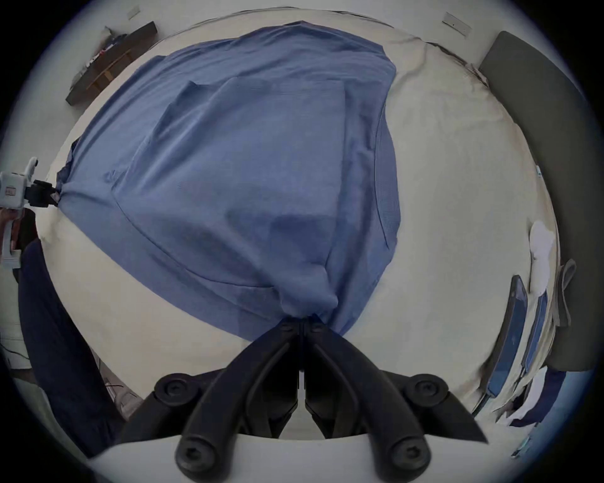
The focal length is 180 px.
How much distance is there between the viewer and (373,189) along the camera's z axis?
11.6 cm

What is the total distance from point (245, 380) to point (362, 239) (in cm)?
10.0

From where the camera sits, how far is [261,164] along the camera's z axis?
0.385ft

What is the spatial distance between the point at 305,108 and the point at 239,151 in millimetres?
69

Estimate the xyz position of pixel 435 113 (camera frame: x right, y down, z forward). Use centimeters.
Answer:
(17.2, -16.5, 14.8)

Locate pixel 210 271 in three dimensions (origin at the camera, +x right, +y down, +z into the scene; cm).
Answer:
(-6.2, 2.1, 11.2)

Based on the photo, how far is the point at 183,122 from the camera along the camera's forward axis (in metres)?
0.120

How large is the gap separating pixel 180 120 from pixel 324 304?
20.5cm

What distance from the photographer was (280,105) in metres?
0.125

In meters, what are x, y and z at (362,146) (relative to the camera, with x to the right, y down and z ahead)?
(0.047, -0.074, 0.120)

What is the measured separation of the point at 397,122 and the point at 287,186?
138 millimetres

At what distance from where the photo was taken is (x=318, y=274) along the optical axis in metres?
0.108

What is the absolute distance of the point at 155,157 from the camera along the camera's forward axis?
11.7cm

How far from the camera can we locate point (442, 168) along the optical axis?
0.424 feet

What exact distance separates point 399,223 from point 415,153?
0.254ft

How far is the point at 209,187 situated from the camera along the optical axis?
0.371ft

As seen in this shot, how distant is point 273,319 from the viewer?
11.0 cm

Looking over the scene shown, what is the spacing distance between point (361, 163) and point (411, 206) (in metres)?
0.051
